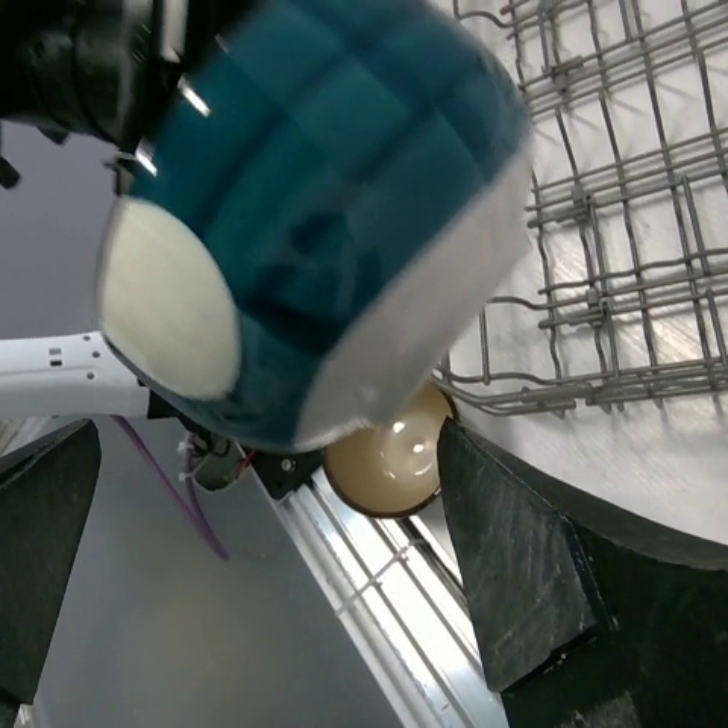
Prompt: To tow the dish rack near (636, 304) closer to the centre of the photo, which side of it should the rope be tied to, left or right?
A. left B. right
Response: A

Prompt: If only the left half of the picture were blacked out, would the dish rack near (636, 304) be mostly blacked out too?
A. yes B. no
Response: B

